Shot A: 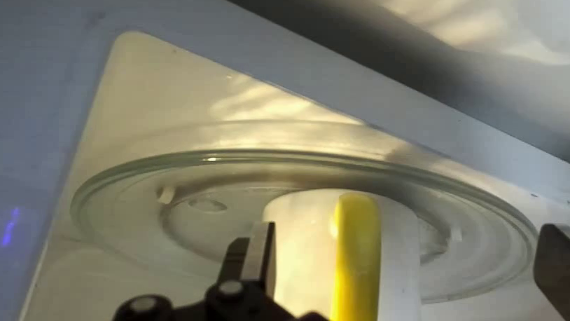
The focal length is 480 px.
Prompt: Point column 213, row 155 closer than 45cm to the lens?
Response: Yes.

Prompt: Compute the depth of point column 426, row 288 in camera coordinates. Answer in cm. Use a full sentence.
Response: The z-distance from the camera to point column 426, row 288 is 34.1cm.

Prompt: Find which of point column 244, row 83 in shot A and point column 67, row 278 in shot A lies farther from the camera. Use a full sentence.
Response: Between point column 67, row 278 in shot A and point column 244, row 83 in shot A, the one that lies farther from the camera is point column 67, row 278 in shot A.

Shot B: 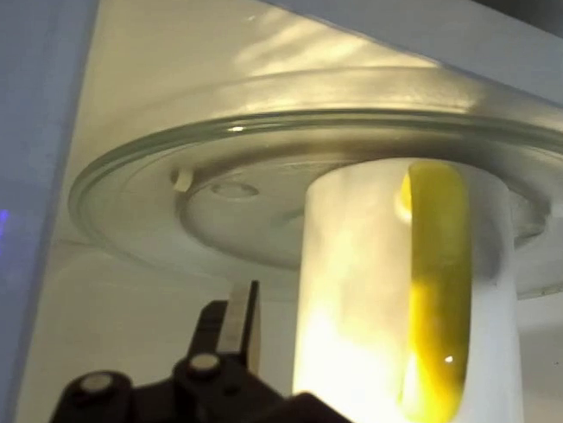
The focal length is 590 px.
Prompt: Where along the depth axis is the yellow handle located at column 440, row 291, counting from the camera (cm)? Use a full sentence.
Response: In this image, the depth of the yellow handle located at column 440, row 291 is roughly 15.7cm.

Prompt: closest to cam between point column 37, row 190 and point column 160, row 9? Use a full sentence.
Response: Of point column 37, row 190 and point column 160, row 9, the camera is closer to point column 37, row 190.

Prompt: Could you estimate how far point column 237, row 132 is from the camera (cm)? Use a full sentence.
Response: The estimated depth of point column 237, row 132 from the camera is 19.5cm.

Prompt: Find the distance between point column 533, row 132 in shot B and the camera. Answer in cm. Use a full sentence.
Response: The range from the camera to point column 533, row 132 in shot B is 17.8cm.

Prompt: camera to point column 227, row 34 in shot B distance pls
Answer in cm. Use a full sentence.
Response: The z-distance from the camera to point column 227, row 34 in shot B is 16.0cm.

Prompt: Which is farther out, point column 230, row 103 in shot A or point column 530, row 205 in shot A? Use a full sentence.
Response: Between point column 230, row 103 in shot A and point column 530, row 205 in shot A, the one lying at greater depth is point column 530, row 205 in shot A.

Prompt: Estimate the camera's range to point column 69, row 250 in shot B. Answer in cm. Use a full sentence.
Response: Along the camera's viewing axis, point column 69, row 250 in shot B is 37.0cm out.

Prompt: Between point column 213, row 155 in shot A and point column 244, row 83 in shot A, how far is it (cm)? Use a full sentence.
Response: Point column 244, row 83 in shot A and point column 213, row 155 in shot A sit about 4.2cm from each other.

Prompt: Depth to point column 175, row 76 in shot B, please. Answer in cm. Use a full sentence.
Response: In camera coordinates, point column 175, row 76 in shot B has a depth of 17.8cm.

